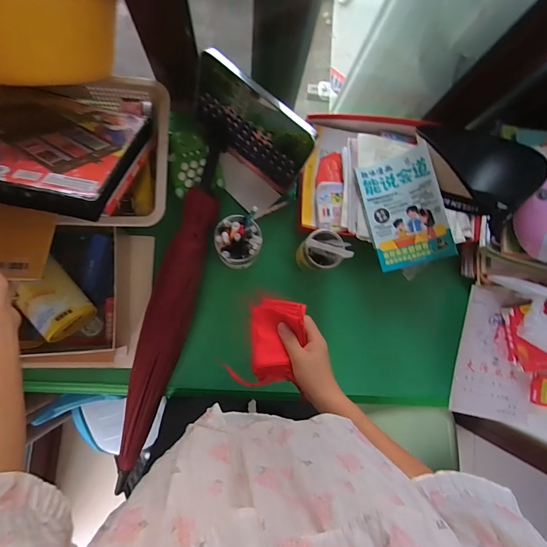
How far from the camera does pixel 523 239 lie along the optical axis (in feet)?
2.103

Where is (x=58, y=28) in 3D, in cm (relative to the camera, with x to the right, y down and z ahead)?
(-32.0, -36.4, 48.7)

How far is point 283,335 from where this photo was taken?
466 millimetres

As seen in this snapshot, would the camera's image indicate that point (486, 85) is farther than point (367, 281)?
No

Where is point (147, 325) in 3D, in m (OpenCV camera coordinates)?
(-0.235, 0.097, 0.611)

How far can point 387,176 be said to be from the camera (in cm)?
62.3

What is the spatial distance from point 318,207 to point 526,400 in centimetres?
58.4

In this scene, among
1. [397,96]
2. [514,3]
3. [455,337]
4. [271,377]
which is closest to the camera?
[271,377]

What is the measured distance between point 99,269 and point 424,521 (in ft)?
1.950

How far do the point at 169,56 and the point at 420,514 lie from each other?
0.682 meters

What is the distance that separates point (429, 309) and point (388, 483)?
1.696 ft

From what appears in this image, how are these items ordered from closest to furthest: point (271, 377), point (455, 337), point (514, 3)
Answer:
point (271, 377), point (514, 3), point (455, 337)

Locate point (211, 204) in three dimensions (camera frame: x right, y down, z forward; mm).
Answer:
(-120, -134, 633)

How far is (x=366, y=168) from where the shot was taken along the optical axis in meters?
0.632

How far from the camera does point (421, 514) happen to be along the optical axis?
0.735 ft

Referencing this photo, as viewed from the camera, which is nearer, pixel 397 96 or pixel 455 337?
pixel 455 337

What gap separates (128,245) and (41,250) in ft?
0.502

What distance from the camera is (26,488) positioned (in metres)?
0.267

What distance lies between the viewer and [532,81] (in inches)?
24.34

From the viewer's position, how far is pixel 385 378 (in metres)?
0.696

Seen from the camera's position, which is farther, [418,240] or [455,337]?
[455,337]

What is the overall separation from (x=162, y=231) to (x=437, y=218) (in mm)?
518

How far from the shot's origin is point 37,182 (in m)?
0.412
